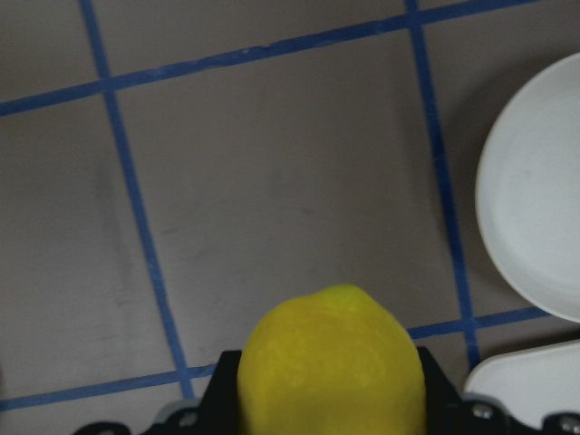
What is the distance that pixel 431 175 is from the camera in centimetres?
32.6

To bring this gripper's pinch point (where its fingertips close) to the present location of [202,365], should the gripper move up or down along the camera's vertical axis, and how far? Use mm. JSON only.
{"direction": "down", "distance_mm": 67}

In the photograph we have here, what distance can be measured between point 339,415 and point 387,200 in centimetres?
23.3

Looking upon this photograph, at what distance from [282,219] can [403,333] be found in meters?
0.20

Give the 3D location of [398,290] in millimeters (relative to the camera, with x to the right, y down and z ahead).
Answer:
(85, 59, 339)

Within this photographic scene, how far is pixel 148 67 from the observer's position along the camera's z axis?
324 millimetres

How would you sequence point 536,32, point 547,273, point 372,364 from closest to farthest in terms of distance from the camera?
point 372,364 → point 536,32 → point 547,273

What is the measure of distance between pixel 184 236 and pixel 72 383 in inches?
6.47

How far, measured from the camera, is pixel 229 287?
344 mm

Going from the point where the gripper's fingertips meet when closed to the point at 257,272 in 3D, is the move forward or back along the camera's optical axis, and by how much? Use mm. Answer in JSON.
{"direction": "forward", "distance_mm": 182}

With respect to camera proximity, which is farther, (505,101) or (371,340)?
(505,101)

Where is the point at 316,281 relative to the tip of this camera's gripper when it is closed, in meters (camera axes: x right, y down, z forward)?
(0.008, -0.006, 0.180)

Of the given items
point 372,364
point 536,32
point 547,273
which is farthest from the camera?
point 547,273

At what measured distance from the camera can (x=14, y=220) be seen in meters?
0.34

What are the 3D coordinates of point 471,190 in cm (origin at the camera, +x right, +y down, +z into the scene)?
(13.9, -2.1, 32.6)

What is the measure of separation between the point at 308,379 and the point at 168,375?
276mm

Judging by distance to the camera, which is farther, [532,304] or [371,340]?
[532,304]

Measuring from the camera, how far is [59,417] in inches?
14.39

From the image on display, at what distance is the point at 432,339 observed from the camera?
1.124ft

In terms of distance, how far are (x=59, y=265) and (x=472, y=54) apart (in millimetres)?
365

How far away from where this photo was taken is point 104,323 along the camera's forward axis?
1.157 ft

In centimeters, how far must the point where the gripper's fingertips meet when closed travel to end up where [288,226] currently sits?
18.3

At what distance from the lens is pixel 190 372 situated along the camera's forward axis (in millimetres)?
355

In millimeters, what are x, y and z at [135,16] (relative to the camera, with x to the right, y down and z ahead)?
(-119, -153, 320)

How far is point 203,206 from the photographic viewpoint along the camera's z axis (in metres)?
0.34

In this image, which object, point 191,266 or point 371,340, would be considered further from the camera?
point 191,266

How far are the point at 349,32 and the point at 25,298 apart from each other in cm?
33.9
